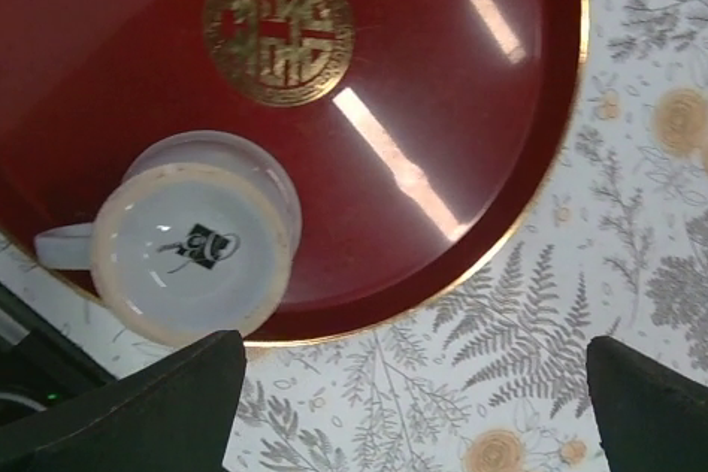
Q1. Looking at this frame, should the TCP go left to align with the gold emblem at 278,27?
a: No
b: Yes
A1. b

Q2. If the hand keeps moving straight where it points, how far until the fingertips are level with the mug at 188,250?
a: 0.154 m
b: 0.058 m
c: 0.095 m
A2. b

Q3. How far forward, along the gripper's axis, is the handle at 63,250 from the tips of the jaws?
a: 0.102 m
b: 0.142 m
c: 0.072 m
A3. c

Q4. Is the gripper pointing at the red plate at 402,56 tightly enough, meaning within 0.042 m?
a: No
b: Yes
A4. b

